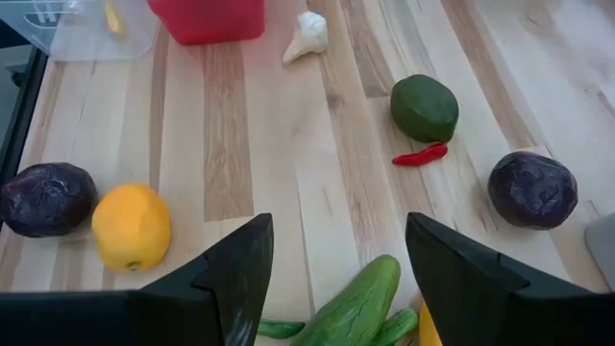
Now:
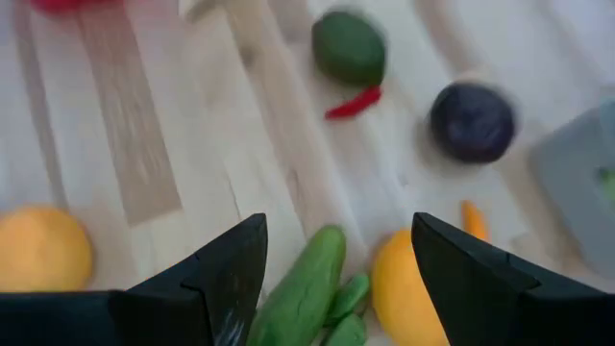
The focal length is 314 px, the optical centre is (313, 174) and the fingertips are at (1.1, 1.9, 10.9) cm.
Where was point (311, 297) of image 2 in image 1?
[363, 316]
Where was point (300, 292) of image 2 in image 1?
[353, 310]
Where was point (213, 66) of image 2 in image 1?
[302, 104]
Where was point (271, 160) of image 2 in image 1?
[339, 190]
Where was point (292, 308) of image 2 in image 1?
[345, 321]
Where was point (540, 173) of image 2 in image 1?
[596, 252]
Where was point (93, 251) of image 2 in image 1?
[171, 235]
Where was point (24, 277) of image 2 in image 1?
[125, 237]
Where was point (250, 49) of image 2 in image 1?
[335, 96]
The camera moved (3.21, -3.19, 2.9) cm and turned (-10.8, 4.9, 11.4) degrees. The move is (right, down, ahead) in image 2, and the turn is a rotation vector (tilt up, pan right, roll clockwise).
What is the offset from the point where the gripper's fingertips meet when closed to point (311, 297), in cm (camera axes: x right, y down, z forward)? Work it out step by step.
In image 1: (363, 316)
Lens distortion: small
With the camera's turn undone = (363, 316) rotated by (10.8, -4.9, -11.4) degrees = (353, 240)
Disparity in y = 240 − 297 = -57 px
Pixels from centre = 240 − 174 = 66 px
Depth = (focal length × move down − pixels from centre × move ahead) ÷ disparity = (314 × (-3.19) − 66 × 2.9) ÷ (-57) = (-1001.66 − 191.4) ÷ (-57) = -1193.06 ÷ (-57) = 20.9 cm
Right of the camera = (x − centre x) × depth ÷ focal length = (311 − 313) × 20.9 ÷ 314 = -0.1 cm
Down from the camera = (y − centre y) × depth ÷ focal length = (297 − 174) × 20.9 ÷ 314 = 8.2 cm
Offset = (right, down, depth) − fingertips = (-0.1, 8.2, 20.9) − (1.1, 1.9, 10.9) = (-1.2, 6.3, 10.0) cm
Would closing now pinch that exact spot? no
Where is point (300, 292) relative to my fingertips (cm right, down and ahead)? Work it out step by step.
In image 1: (353, 310)
Lens distortion: small
With the camera's turn undone = (353, 310) rotated by (10.8, -4.9, -11.4) degrees = (343, 237)
Disparity in y = 237 − 292 = -55 px
Pixels from centre = 237 − 174 = 63 px
Depth = (focal length × move down − pixels from centre × move ahead) ÷ disparity = (314 × (-3.19) − 63 × 2.9) ÷ (-55) = (-1001.66 − 182.7) ÷ (-55) = -1184.36 ÷ (-55) = 21.5 cm
Right of the camera = (x − centre x) × depth ÷ focal length = (300 − 313) × 21.5 ÷ 314 = -0.9 cm
Down from the camera = (y − centre y) × depth ÷ focal length = (292 − 174) × 21.5 ÷ 314 = 8.1 cm
Offset = (right, down, depth) − fingertips = (-0.9, 8.1, 21.5) − (1.1, 1.9, 10.9) = (-2.0, 6.2, 10.6) cm
Would closing now pinch that exact spot? no
